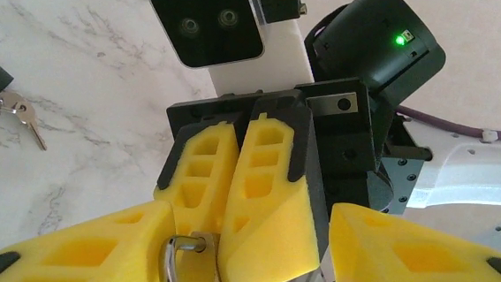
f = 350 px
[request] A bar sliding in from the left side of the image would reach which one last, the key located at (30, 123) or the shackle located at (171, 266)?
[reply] the shackle
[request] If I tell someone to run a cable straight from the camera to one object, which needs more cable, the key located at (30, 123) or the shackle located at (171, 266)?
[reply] the key
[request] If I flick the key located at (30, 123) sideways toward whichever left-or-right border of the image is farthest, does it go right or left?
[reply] right
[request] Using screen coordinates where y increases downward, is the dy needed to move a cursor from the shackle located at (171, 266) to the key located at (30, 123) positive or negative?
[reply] negative
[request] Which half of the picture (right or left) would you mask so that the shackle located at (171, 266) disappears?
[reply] left
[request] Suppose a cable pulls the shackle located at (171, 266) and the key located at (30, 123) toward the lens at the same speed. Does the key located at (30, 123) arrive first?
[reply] no
